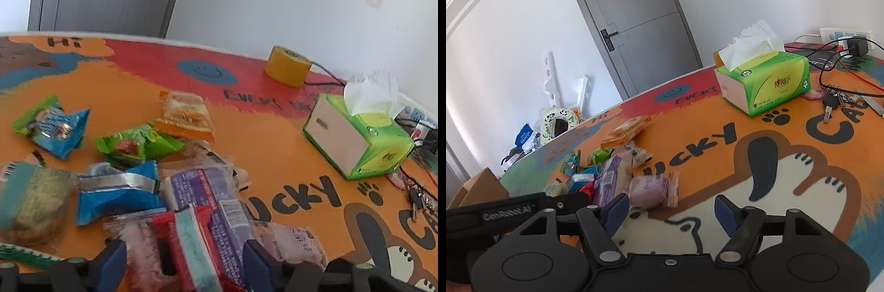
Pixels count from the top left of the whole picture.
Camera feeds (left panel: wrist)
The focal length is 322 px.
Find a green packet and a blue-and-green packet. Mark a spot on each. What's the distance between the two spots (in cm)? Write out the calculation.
Green packet: pixel (138, 145), depth ≈ 23.5 cm
Blue-and-green packet: pixel (54, 125), depth ≈ 23.1 cm
Difference across the image ≈ 6.8 cm
Depth difference = 23.5 − 23.1 = 0.4 cm
Distance = √(difference across the image² + depth difference²) = √(6.8² + 0.4²) = 6.8 cm
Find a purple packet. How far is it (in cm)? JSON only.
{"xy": [211, 201], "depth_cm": 19.6}
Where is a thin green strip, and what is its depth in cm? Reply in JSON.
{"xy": [7, 251], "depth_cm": 15.4}
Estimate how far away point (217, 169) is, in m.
0.228
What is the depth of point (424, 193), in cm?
36.5
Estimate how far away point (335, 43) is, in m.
0.851
